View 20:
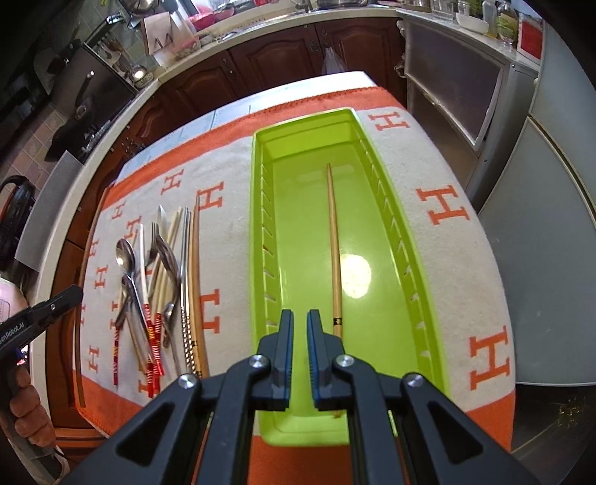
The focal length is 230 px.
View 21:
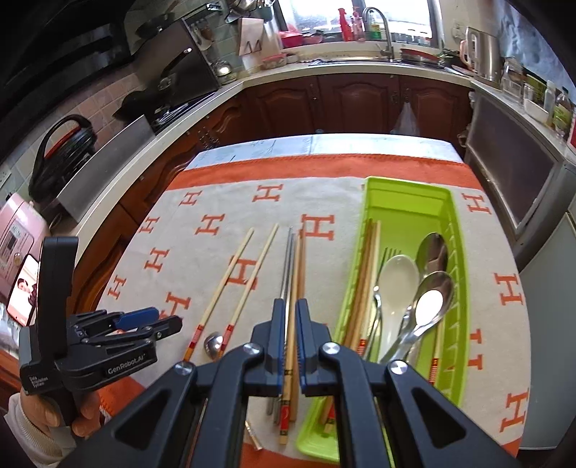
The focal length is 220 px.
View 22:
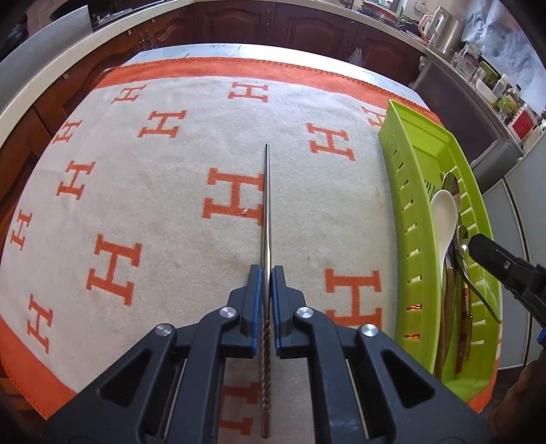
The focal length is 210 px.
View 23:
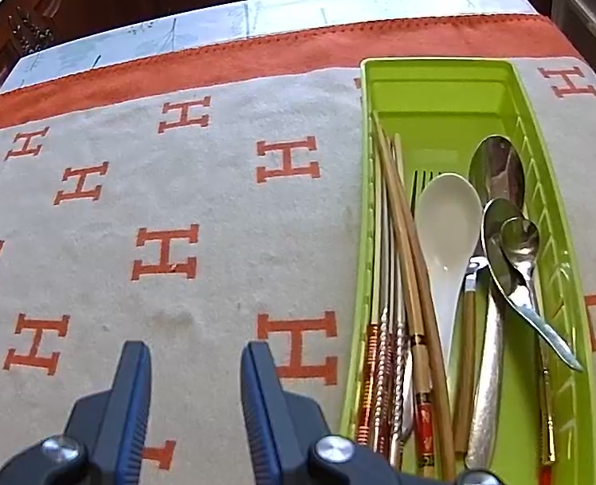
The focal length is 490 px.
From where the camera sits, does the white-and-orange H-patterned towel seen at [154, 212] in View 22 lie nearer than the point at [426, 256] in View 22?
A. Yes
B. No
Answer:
B
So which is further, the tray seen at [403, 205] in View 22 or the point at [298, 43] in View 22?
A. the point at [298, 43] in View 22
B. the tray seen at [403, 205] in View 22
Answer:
A
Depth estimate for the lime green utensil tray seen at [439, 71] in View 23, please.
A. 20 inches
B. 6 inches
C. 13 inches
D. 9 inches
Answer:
C
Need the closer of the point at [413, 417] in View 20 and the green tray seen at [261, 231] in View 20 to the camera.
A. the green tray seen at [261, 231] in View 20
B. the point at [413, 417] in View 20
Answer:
B
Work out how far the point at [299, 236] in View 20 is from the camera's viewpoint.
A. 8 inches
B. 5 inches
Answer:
A
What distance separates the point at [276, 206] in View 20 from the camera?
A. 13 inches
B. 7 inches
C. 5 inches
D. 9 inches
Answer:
D
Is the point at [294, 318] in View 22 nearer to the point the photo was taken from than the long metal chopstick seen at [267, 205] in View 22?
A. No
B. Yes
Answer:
B
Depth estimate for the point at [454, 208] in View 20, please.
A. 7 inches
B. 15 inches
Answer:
A
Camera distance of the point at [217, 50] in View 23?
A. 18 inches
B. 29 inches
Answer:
A
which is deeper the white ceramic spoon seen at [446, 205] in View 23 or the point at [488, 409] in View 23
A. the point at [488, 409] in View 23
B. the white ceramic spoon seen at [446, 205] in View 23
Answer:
B
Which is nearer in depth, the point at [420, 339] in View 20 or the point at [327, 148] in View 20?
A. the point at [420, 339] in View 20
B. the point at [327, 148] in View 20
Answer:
A
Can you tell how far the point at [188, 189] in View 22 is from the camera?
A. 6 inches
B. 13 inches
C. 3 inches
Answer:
A
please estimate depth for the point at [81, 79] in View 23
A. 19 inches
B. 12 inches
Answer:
A
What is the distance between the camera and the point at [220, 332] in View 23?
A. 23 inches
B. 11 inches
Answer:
B
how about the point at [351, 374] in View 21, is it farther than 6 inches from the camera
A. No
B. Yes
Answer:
A
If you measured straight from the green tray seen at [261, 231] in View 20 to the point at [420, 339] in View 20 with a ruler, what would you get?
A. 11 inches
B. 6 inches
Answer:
B
